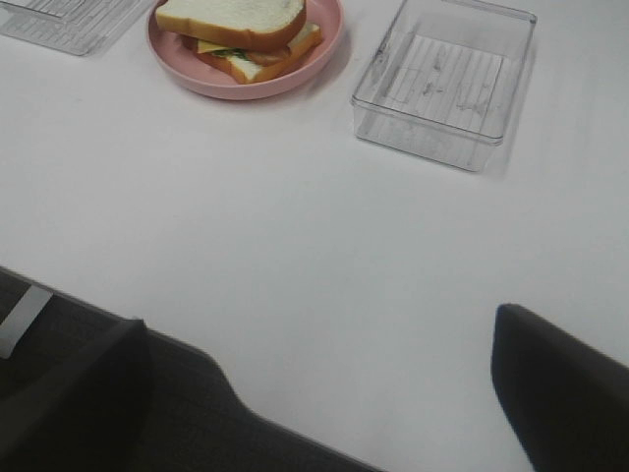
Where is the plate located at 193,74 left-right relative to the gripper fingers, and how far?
Looks like 11.5 cm to the left.

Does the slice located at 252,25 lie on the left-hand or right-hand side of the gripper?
It's left for the slice located at 252,25.

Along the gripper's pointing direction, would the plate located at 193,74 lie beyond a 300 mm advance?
Yep.

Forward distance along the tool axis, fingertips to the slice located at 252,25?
About 40.2 cm, forward only.

